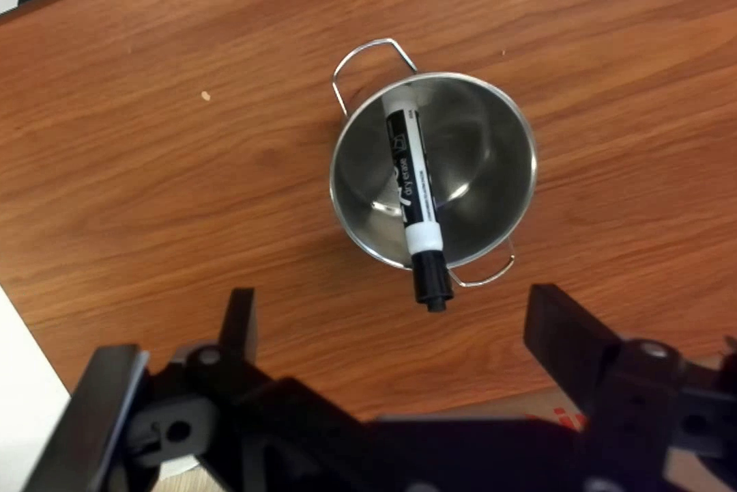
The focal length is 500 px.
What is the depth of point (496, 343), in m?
0.362
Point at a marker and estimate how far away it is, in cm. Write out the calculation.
Pixel: (432, 288)
Edge pixels: (395, 87), (437, 311)
Apparent size = sqrt((437 - 395)^2 + (311 - 87)^2) = 228 px
True size: about 12.2 cm
Distance from the camera = focal length * true size / apparent size = 500 * 12.2 / 228 = 26.8 cm
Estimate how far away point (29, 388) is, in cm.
135.4
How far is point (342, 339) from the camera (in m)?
0.365
